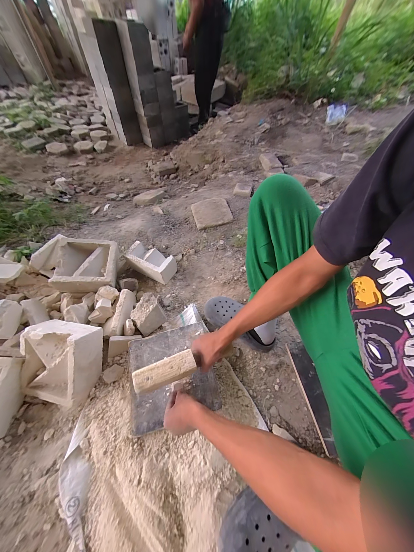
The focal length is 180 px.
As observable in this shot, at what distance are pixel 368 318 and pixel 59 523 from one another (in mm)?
781

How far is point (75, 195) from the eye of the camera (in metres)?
1.48

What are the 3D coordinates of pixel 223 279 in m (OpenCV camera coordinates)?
(0.072, 0.017, 0.784)

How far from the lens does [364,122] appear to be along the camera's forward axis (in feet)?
5.10

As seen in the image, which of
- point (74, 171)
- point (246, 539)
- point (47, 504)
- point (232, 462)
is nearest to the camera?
point (232, 462)

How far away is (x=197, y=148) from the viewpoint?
4.972 ft

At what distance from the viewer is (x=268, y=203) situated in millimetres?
389

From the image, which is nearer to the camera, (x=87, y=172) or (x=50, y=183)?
(x=50, y=183)

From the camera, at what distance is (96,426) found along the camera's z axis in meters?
0.49

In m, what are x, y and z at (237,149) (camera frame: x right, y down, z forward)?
(0.243, -1.017, 1.439)

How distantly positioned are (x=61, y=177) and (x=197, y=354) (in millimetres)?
1958

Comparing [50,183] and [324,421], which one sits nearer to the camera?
[324,421]

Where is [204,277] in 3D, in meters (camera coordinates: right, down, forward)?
(-0.012, 0.006, 0.800)

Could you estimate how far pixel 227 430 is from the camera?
303mm

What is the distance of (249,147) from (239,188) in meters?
0.68

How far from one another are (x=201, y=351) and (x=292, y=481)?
0.27 metres

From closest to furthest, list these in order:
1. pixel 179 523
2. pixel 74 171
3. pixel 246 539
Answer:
1. pixel 246 539
2. pixel 179 523
3. pixel 74 171

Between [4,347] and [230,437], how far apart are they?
73.4 centimetres

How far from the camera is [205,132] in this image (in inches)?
64.71

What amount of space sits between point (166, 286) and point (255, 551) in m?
0.70

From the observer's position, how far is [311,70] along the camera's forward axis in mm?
1762

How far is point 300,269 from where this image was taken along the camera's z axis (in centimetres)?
34.4

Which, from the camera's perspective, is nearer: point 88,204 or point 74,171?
point 88,204
